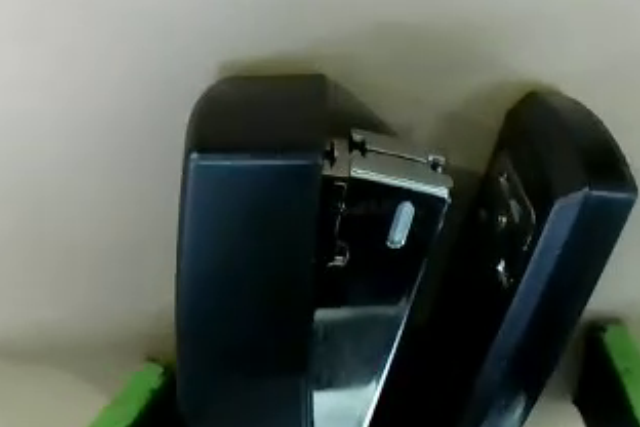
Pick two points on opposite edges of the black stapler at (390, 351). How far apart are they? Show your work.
Actual size ≈ 5.3 cm
Edge pixels: (177, 339), (556, 361)
Size in the image = √((556 - 177)² + (361 - 339)²) = 380 px
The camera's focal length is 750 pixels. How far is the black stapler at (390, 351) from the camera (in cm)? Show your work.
Depth = focal length × actual size / size in the image = 750 × 5.3 / 380 = 10.5 cm
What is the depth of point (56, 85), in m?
0.108
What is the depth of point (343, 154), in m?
0.096
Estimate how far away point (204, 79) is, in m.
0.108
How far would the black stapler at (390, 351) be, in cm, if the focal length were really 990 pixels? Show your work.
Depth = focal length × actual size / size in the image = 990 × 5.3 / 380 = 13.8 cm
